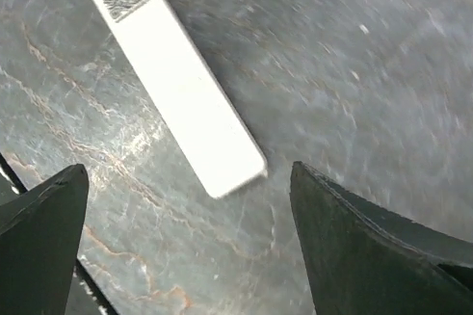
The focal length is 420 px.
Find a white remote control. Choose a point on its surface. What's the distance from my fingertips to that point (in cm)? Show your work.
Where the fingertips would meet: pixel (187, 172), depth ≈ 14.9 cm
White remote control: pixel (218, 144), depth ≈ 22.3 cm
Ahead = object depth - fingertip depth = 22.3 - 14.9 = 7.4 cm
Right of the fingertips ≈ 1.6 cm
Down from the fingertips ≈ -0.6 cm
Straight-line distance = sqrt(ahead^2 + right^2 + down^2) = sqrt(7.4^2 + 1.6^2 + (-0.6)^2) = 7.6 cm
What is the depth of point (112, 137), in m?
0.259
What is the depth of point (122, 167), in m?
0.257
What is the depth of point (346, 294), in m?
0.096
